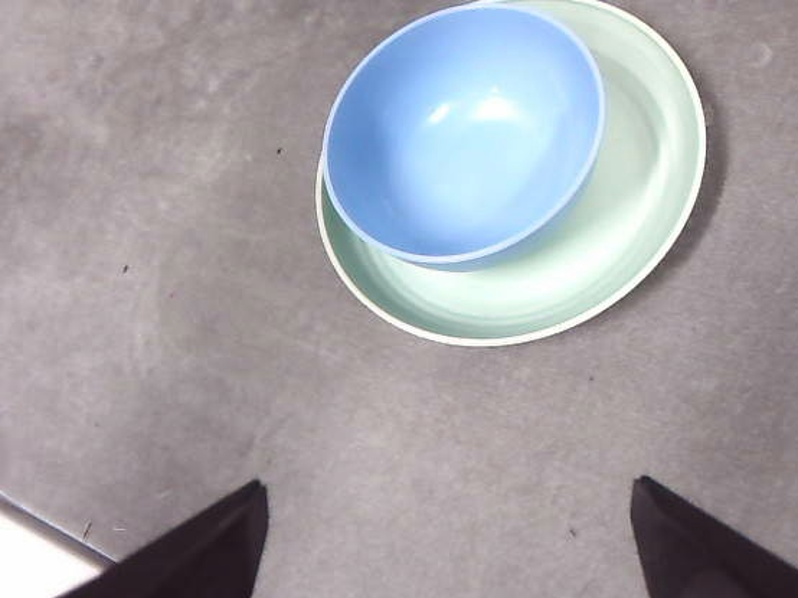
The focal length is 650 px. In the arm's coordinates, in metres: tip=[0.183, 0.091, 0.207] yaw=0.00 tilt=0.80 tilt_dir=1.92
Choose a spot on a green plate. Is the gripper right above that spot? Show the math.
Green plate: at (628, 216)
Spot straight below the gripper: (586, 556)
Offset right in the picture ~ 0.033 m
Offset up in the picture ~ 0.164 m
Picture right, in the arm's axes = (cos(yaw), sin(yaw)) = (cos(0.00), sin(0.00)) = (1.000, 0.000)
Picture up, in the arm's axes = (-sin(yaw), cos(yaw)) = (0.000, 1.000)
Move = offset right * picture right + offset up * picture up = 0.033 * (1.000, 0.000) + 0.164 * (0.000, 1.000) = (0.033, 0.164) m
New position = tip + move = (0.183, 0.091) + (0.033, 0.164) = (0.216, 0.255) m
Distance to move = sqrt(0.033**2 + 0.164**2) = 0.167 m
Lined up (within 0.02 m)? 0.167 >= 0.02, so no
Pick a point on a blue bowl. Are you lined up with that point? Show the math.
Blue bowl: at (461, 140)
Spot straight below the gripper: (586, 556)
Offset right in the picture ~ -0.055 m
Offset up in the picture ~ 0.229 m
Picture right, in the arm's axes = (cos(yaw), sin(yaw)) = (cos(0.00), sin(0.00)) = (1.000, 0.000)
Picture up, in the arm's axes = (-sin(yaw), cos(yaw)) = (0.000, 1.000)
Move = offset right * picture right + offset up * picture up = -0.055 * (1.000, 0.000) + 0.229 * (0.000, 1.000) = (-0.055, 0.229) m
New position = tip + move = (0.183, 0.091) + (-0.055, 0.229) = (0.128, 0.320) m
Distance to move = sqrt((-0.055)**2 + 0.229**2) = 0.236 m
Lined up (within 0.02 m)? 0.236 >= 0.02, so no
